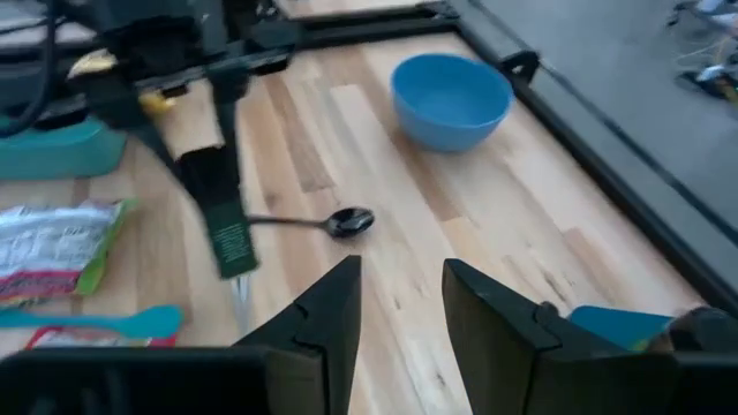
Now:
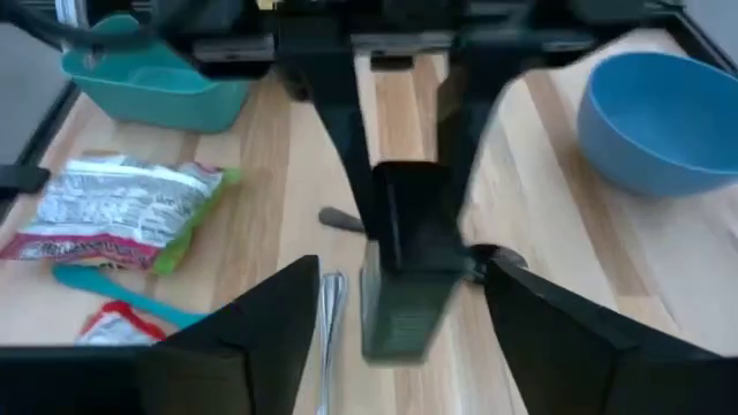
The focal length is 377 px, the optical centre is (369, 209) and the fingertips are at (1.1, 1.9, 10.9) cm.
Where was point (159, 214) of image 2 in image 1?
[72, 244]
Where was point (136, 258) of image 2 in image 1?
[58, 286]
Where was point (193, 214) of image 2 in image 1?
[103, 238]
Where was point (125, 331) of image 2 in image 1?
[65, 340]
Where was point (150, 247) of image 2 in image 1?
[70, 272]
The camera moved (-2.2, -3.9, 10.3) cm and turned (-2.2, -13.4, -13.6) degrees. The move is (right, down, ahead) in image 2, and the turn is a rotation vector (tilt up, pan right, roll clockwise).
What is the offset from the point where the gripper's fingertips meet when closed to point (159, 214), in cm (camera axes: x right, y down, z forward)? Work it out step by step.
Match in image 1: (72, 244)
Lens distortion: small
Corrected for the turn = (72, 244) rotated by (2.2, 13.4, 13.6) degrees = (196, 174)
Shift in y = 174 - 214 = -40 px
Pixels from centre = 174 - 209 = -35 px
Depth = (focal length * move down - pixels from centre * move ahead) / shift = (377 * (-3.9) - (-35) * 10.3) / (-40) = (-1470.3 - (-360.5)) / (-40) = -1109.8 / (-40) = 27.7 cm
Right of the camera = (x - centre x) * depth / focal length = (159 - 369) * 27.7 / 377 = -15.4 cm
Down from the camera = (y - centre y) * depth / focal length = (214 - 209) * 27.7 / 377 = 0.4 cm
From the fingertips = (right, down, depth) - fingertips = (-15.4, 0.4, 27.7) - (1.1, 1.9, 10.9) = (-16.5, -1.5, 16.8) cm
Between the fingers? no
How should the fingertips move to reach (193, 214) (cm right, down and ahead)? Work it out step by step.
Match in image 1: (103, 238)
Lens distortion: small
Corrected for the turn = (103, 238) rotated by (2.2, 13.4, 13.6) degrees = (220, 175)
Shift in y = 175 - 214 = -39 px
Pixels from centre = 175 - 209 = -34 px
Depth = (focal length * move down - pixels from centre * move ahead) / shift = (377 * (-3.9) - (-34) * 10.3) / (-39) = (-1470.3 - (-350.2)) / (-39) = -1120.1 / (-39) = 28.7 cm
Right of the camera = (x - centre x) * depth / focal length = (193 - 369) * 28.7 / 377 = -13.4 cm
Down from the camera = (y - centre y) * depth / focal length = (214 - 209) * 28.7 / 377 = 0.4 cm
From the fingertips = (right, down, depth) - fingertips = (-13.4, 0.4, 28.7) - (1.1, 1.9, 10.9) = (-14.5, -1.5, 17.8) cm
Between the fingers? no
